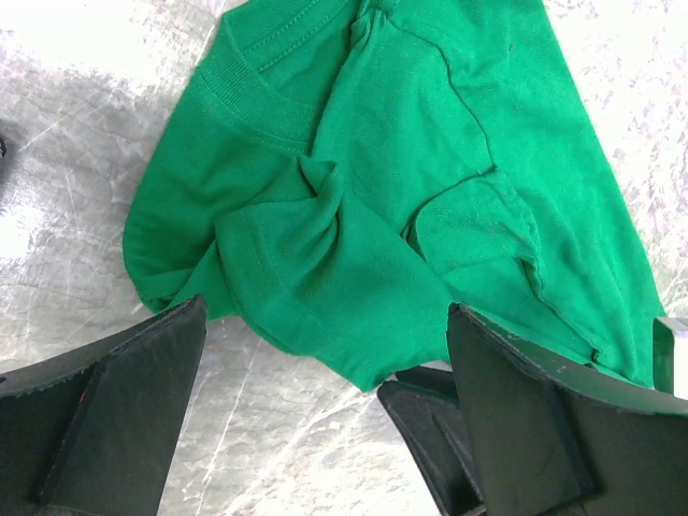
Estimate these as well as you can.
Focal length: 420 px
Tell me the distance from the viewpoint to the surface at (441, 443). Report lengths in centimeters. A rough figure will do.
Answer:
Close to 23 cm.
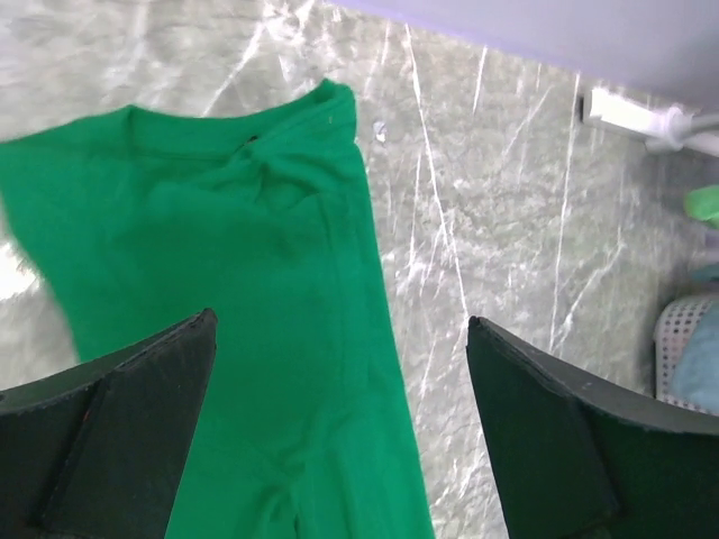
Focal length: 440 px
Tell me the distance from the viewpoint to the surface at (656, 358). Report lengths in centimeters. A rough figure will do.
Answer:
Close to 57 cm.
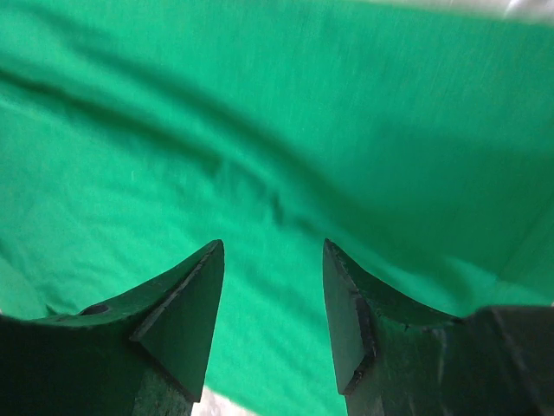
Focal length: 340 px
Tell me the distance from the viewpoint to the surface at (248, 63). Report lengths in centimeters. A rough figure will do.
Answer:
Close to 15 cm.
